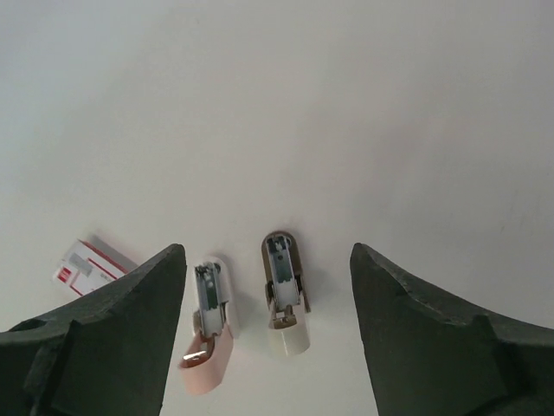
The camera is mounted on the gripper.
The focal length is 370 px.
How far into the scene is the small pink-and-white stapler @ (210, 325), counting from the camera? (in meters) Tell me briefly.
=> 0.250 metres.
Estimate the distance from the camera to the surface at (357, 139). (in meters) Tell me briefly.
=> I'd estimate 0.318 metres.
How far into the scene is the surface at (525, 55), counting from the camera? (in meters) Tell me briefly.
=> Looks like 0.328 metres.
Depth reading at the surface at (525, 133)? (in meters) Tell me briefly.
=> Maybe 0.297 metres.
Is the surface at (250, 28) or is the surface at (75, 311) the farther one from the camera? Tell me briefly.
=> The surface at (250, 28) is the farther one.
Between the surface at (439, 152) and the surface at (312, 341), which is nearer the lens? Tell me briefly.
=> The surface at (312, 341), I think.
